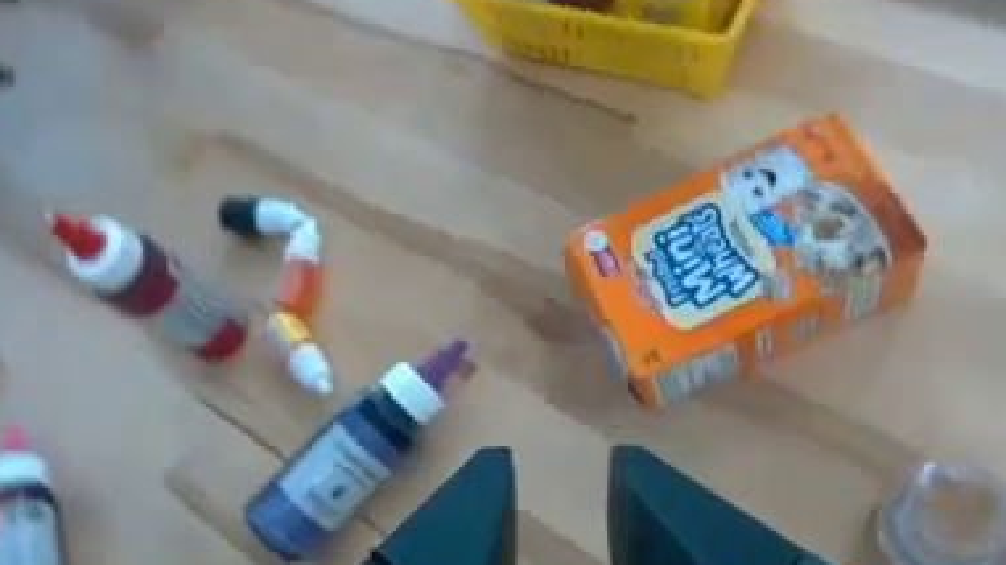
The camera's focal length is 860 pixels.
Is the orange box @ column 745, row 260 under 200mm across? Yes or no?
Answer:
yes
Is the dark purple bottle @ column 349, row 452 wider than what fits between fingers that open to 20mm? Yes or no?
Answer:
yes
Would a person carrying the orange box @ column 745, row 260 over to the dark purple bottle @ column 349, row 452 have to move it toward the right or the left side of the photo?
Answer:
left
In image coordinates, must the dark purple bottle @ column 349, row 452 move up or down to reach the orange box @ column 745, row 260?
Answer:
up
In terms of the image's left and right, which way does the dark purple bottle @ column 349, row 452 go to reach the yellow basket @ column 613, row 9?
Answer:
right
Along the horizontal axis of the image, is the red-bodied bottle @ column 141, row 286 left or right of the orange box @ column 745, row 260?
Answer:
left
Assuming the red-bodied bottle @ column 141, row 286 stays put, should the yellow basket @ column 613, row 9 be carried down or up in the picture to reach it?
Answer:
down
